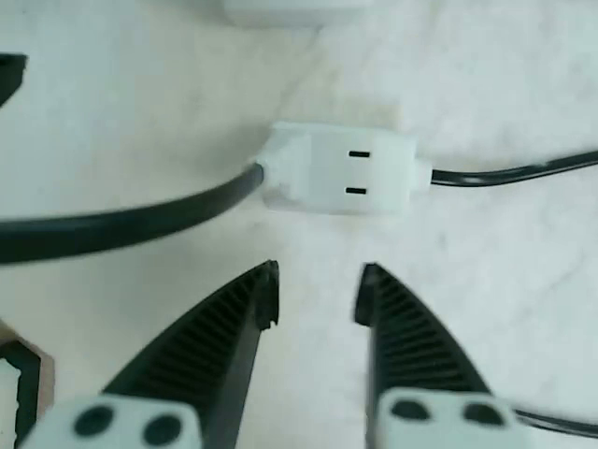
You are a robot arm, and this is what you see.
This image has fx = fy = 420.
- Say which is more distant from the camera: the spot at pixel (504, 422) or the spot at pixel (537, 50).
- The spot at pixel (537, 50)
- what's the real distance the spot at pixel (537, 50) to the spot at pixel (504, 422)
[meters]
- 0.125 metres
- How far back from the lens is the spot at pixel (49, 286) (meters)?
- 0.166 metres
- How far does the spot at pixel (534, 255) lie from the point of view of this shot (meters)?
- 0.157 metres
